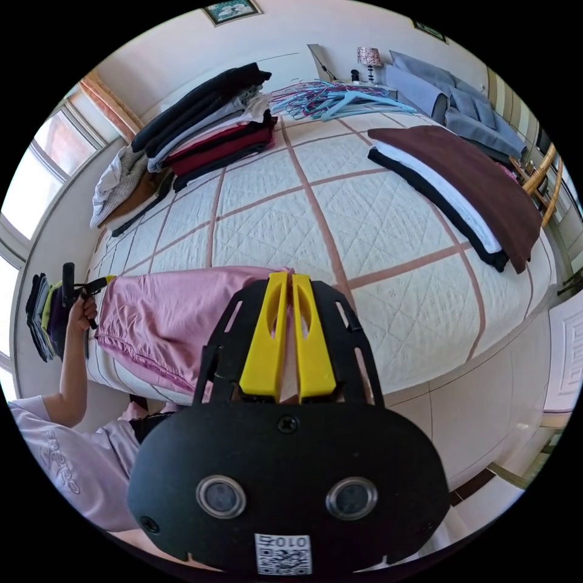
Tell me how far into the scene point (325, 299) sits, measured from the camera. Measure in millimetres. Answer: ~96 millimetres
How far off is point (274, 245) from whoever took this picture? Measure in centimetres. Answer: ~20.0 centimetres
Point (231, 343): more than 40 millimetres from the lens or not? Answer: yep
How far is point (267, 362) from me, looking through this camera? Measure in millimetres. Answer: ~68 millimetres
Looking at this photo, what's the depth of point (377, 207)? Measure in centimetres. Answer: ~18.3 centimetres
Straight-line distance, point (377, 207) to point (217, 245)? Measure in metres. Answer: ~0.221 metres
